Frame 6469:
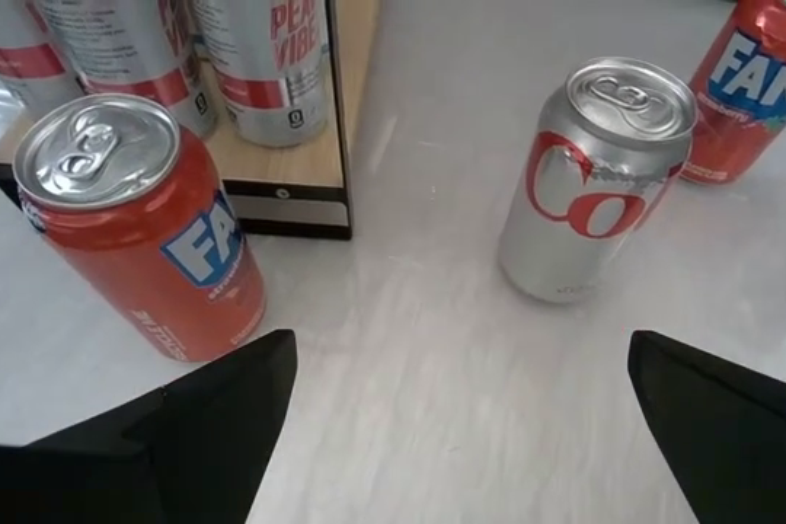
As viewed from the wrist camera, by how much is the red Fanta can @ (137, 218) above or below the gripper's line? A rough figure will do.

Up: 2 centimeters

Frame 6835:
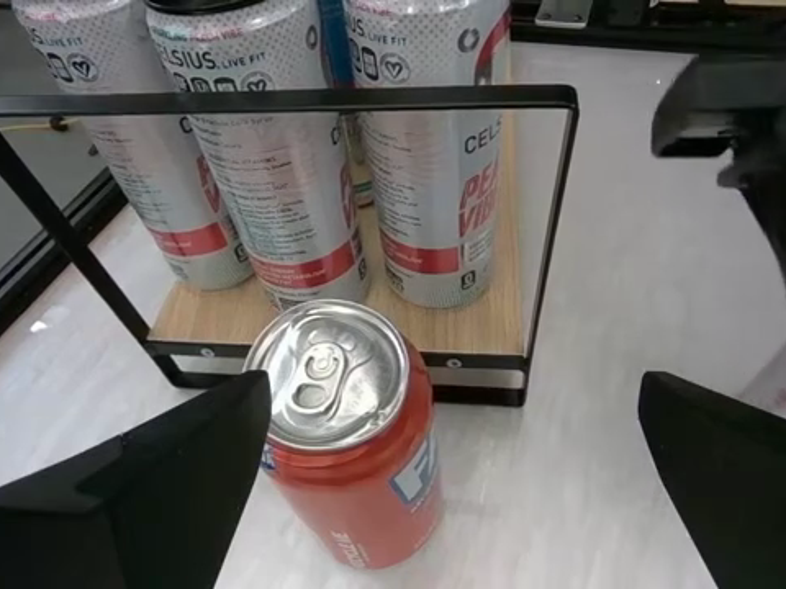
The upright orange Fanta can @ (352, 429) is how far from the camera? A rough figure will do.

15 centimeters

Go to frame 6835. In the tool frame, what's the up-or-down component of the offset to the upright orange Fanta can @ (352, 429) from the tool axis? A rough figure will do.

Down: 3 centimeters

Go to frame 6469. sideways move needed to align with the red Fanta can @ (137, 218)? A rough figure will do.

Left: 10 centimeters

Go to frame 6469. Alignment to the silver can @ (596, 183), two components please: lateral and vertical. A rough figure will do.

Right: 6 centimeters, up: 2 centimeters

